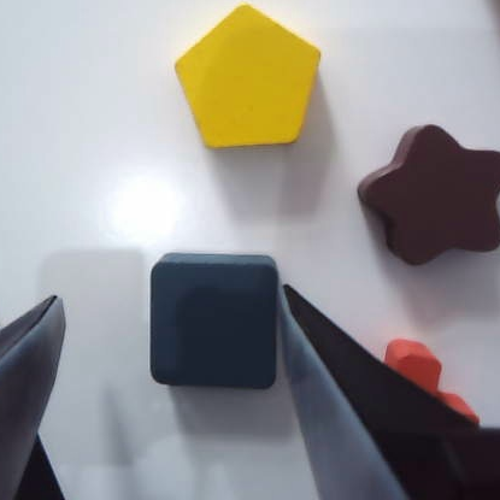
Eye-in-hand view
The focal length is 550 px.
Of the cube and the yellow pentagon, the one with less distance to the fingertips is the cube.
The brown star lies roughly 70 mm from the fingertips.
